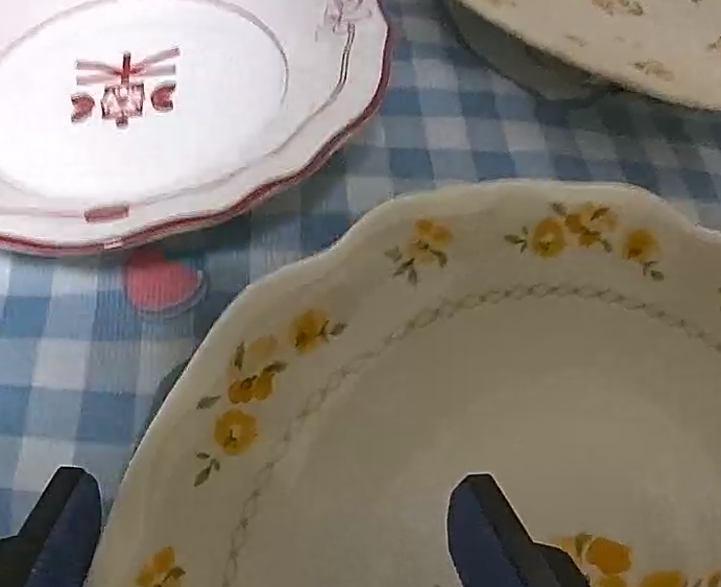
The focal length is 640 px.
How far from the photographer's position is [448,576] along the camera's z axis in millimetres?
135

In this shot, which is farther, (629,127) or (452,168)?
(629,127)

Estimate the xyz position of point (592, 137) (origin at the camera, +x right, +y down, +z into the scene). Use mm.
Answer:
(88, -58, 225)

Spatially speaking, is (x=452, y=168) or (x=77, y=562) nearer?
(x=77, y=562)

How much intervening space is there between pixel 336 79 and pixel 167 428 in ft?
0.382

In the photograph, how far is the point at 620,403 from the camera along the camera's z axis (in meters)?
0.158

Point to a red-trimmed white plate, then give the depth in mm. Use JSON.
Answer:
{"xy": [128, 85], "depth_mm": 206}

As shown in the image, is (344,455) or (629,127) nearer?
(344,455)

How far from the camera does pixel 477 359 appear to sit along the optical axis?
155 mm

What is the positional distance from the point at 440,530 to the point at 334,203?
0.102m

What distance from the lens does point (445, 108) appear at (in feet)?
0.731

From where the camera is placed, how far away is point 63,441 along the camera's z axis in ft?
0.481

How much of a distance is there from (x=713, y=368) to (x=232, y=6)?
8.23 inches

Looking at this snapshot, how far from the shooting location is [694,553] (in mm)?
143

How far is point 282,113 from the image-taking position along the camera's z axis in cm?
19.6

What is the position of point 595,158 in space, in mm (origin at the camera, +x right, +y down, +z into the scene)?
(86, -49, 219)

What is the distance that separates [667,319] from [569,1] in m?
0.179

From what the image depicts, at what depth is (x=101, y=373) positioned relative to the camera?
15.7cm
